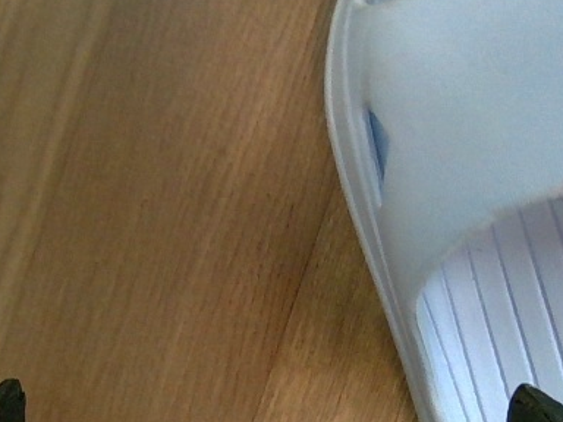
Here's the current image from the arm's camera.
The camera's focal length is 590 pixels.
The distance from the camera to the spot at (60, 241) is eight inches.
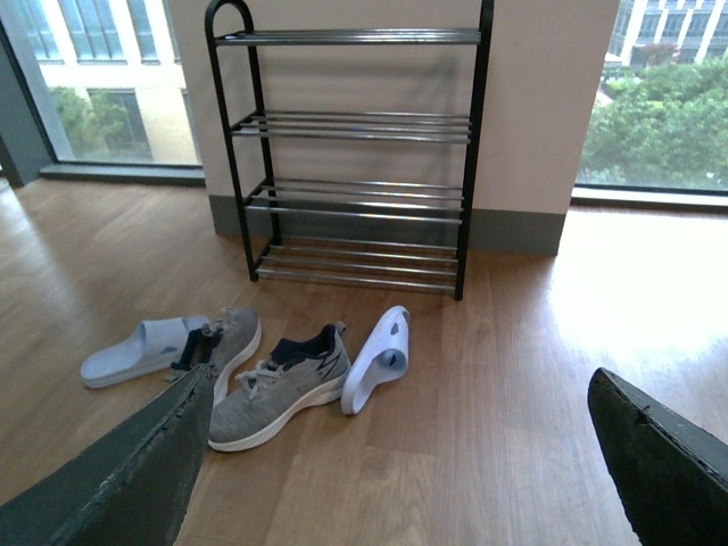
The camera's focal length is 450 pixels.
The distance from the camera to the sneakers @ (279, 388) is twenty-nine inches.
